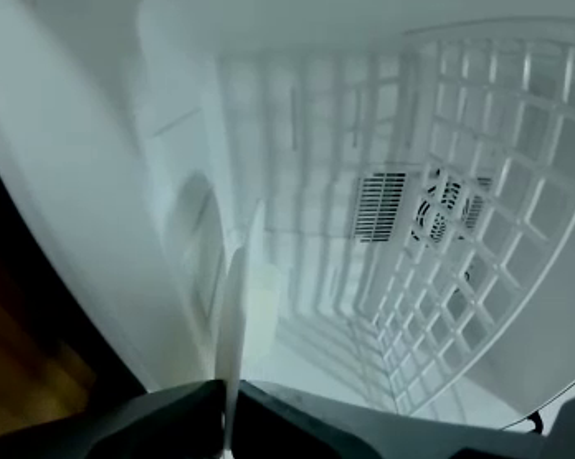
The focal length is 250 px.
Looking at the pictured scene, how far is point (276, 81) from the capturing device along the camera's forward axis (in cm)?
22.1

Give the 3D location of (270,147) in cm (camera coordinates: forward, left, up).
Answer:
(25.3, 1.6, 8.3)

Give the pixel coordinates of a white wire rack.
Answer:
(489, 205)

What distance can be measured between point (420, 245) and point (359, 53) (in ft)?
0.660

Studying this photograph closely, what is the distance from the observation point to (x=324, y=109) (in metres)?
0.241

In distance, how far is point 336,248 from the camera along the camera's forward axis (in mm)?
336

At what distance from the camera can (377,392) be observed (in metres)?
0.300

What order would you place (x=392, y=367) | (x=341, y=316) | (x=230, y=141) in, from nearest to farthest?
(x=230, y=141) < (x=392, y=367) < (x=341, y=316)

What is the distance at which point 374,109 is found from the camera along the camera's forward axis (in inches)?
9.72

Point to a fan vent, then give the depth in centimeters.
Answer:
[422,208], 28.0 centimeters

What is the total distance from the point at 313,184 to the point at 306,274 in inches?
5.33

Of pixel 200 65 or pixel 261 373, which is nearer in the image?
pixel 200 65

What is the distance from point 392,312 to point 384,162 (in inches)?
7.63

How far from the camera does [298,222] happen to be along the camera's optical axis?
12.07 inches

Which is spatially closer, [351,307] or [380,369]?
[380,369]

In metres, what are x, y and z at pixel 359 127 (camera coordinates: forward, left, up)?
(0.255, -0.075, 0.103)

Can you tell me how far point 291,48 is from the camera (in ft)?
0.681

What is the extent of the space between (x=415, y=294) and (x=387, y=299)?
6.9 cm

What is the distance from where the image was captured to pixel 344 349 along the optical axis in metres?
0.355
